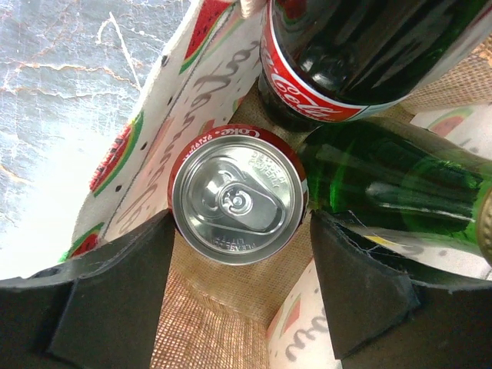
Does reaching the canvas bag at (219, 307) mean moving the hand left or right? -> Left.
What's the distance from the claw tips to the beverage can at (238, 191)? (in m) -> 0.028 m.
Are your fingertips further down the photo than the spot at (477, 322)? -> No.
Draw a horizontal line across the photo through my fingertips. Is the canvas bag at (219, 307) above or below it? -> Below.
